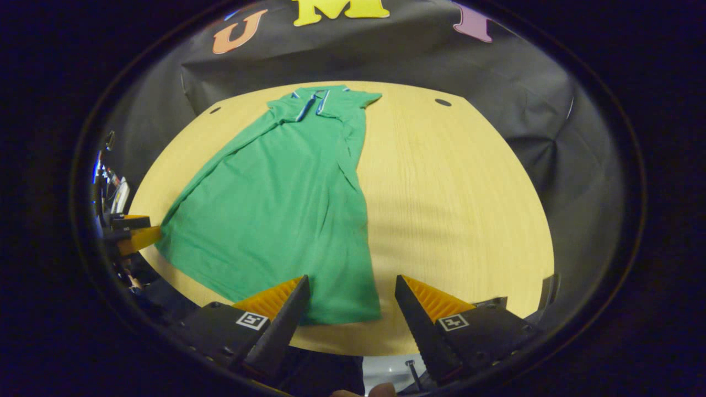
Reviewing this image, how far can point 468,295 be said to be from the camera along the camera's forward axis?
5.69 inches

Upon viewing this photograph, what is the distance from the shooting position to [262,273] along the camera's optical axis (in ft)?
0.515

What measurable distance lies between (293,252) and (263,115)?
36.5 centimetres

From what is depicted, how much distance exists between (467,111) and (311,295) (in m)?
0.633

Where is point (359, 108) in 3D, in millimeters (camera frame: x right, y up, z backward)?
(11, 232, -333)

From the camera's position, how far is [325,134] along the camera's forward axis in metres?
0.286

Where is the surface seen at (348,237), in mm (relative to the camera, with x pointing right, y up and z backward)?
(-6, -41, -185)

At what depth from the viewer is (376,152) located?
0.868 feet

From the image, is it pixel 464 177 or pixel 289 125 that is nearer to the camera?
pixel 464 177

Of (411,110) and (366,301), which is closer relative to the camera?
(366,301)

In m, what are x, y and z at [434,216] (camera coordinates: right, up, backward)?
(0.100, -0.019, -0.203)

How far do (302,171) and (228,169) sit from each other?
0.138 m

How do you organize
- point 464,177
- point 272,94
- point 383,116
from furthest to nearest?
1. point 272,94
2. point 383,116
3. point 464,177

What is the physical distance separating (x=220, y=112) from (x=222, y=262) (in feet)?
2.009

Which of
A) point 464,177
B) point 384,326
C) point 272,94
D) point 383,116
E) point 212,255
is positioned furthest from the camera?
point 272,94

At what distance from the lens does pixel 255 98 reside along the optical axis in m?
0.451

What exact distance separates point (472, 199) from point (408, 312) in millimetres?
201

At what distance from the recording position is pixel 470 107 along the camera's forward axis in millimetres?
423

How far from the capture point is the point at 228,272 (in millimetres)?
151

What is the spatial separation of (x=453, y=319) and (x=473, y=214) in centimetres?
19.0

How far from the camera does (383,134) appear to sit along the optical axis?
292 millimetres

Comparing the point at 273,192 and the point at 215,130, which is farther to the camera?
the point at 215,130

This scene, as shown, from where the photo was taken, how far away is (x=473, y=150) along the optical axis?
282mm
